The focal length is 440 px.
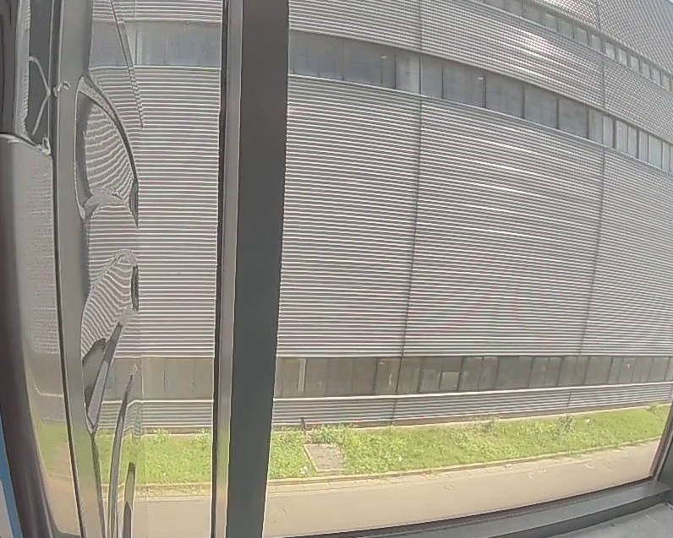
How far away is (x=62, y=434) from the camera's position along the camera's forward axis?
0.100 metres

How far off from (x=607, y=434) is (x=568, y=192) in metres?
0.707

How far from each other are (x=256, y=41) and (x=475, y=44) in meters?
0.499

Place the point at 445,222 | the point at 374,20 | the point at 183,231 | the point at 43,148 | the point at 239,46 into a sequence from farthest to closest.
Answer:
the point at 445,222
the point at 374,20
the point at 183,231
the point at 239,46
the point at 43,148

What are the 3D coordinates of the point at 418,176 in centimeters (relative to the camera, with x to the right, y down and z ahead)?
(15.6, -17.5, 86.4)

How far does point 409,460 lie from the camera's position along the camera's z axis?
93.3 cm

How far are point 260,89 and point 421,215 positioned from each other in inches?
15.81

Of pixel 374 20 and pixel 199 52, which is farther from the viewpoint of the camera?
pixel 374 20

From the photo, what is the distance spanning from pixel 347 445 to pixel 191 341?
39.9cm

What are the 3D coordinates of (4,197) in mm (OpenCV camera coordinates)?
(-66, -18, 75)

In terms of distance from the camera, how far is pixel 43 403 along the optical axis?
0.086 m

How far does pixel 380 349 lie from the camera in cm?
87.3

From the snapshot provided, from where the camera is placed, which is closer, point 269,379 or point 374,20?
point 269,379

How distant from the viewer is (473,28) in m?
0.876

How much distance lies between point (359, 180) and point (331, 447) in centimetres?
52.4

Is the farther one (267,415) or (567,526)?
(567,526)

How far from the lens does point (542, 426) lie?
3.520 ft

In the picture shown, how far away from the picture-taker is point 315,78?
0.778m

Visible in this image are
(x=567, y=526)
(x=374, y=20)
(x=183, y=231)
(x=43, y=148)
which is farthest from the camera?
(x=567, y=526)

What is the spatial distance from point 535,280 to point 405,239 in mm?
351

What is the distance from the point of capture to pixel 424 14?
830 mm

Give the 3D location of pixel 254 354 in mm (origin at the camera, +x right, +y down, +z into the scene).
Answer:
(-115, 122, 618)

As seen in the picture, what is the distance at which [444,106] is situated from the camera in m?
0.874
